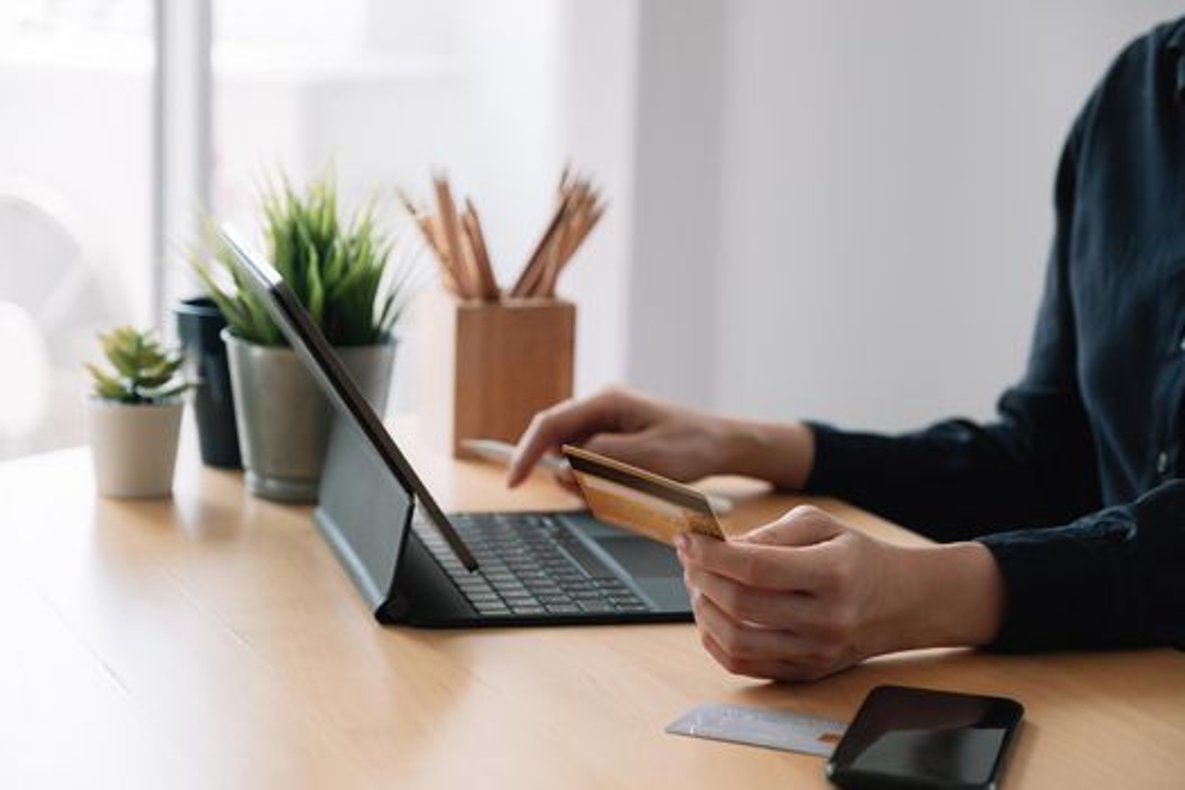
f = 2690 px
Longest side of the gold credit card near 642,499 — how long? 0.08 m
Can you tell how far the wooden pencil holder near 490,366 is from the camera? 1.81 m
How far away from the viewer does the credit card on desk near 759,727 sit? 1.28 m
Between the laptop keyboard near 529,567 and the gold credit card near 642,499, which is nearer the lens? the gold credit card
